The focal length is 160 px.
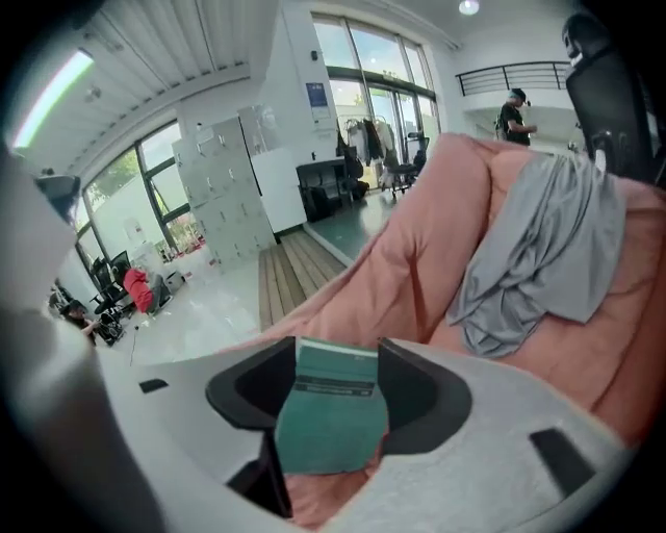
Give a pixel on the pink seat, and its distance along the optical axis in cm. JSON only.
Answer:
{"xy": [416, 240], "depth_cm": 26.4}

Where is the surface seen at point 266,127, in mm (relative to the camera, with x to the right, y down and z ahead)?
(-866, -1695, 1541)

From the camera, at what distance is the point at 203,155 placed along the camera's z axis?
1.338 m

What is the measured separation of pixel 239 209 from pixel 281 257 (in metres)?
0.874

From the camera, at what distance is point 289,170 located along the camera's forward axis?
180.2 cm

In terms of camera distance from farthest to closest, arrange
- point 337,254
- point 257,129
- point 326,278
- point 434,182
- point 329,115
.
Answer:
1. point 329,115
2. point 257,129
3. point 337,254
4. point 326,278
5. point 434,182

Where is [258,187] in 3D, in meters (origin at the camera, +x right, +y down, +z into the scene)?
(-0.985, -0.940, 1.797)

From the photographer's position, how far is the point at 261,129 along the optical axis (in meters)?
1.524

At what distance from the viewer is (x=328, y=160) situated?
6.722 feet

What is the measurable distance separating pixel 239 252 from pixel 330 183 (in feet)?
5.932

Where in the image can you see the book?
(331,411)

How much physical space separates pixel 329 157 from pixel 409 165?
53.30 inches

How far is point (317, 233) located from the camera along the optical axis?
1627 mm

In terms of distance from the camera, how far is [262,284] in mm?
1352

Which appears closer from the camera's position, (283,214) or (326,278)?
(326,278)

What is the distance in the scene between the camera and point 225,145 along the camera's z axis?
4.617 feet

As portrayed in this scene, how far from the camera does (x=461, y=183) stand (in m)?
0.239

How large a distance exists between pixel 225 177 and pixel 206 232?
2.462 ft

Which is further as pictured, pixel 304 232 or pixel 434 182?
pixel 304 232
